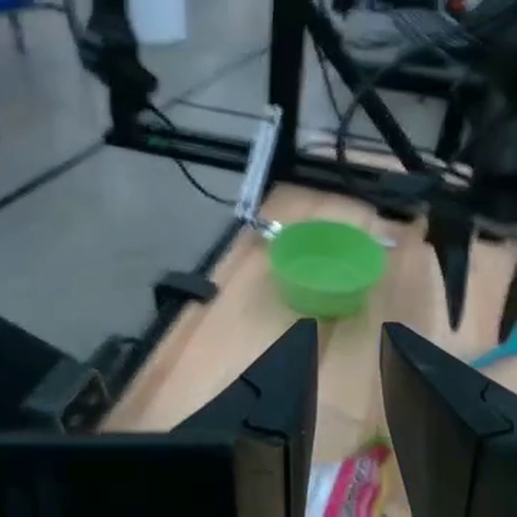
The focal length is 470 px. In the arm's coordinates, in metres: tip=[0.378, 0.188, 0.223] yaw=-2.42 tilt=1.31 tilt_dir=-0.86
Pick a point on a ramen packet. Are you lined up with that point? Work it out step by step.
Ramen packet: at (343, 481)
Where the gripper would land if lowered vertically: below the image
Offset right in the image ≈ 0.018 m
Offset up in the image ≈ 0.047 m
Image right, in the arm's axes = (cos(yaw), sin(yaw)) = (cos(-2.42), sin(-2.42)) = (-0.751, -0.661)
Image up, in the arm's axes = (-sin(yaw), cos(yaw)) = (0.661, -0.751)
Move = offset right × image right + offset up × image up = 0.018 × (-0.751, -0.661) + 0.047 × (0.661, -0.751) = (0.018, -0.047) m
Goal = tip + move = (0.378, 0.188) + (0.018, -0.047) = (0.396, 0.141) m
Length of the move = √(0.018² + (-0.047)²) = 0.050 m
Lined up (within 0.02 m)? 0.050 ≥ 0.02, so no
